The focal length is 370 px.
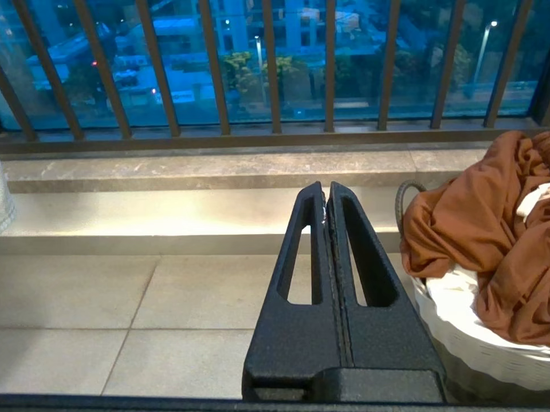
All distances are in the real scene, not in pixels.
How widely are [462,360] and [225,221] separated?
65.4cm

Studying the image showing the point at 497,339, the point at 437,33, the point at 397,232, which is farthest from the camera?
the point at 397,232

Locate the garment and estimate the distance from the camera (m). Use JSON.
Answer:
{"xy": [498, 245], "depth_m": 0.479}

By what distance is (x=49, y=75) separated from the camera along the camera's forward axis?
873 millimetres

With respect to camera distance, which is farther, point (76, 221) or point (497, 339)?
point (76, 221)

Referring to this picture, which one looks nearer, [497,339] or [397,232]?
[497,339]

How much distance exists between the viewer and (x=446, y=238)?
51.9 centimetres

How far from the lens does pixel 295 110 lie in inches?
36.42

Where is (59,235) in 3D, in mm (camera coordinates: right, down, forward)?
(-606, 82, 1061)

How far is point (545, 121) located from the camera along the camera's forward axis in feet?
2.79

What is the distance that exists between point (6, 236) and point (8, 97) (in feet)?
1.32

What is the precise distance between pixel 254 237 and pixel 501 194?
0.64 metres

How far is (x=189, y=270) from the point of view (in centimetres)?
102.4

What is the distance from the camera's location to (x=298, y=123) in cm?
94.2

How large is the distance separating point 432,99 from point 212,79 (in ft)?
1.71

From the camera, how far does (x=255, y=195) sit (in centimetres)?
94.2

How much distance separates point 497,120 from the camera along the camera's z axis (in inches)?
35.71

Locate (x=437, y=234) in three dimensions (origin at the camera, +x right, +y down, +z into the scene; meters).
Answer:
(0.235, 0.041, 0.532)
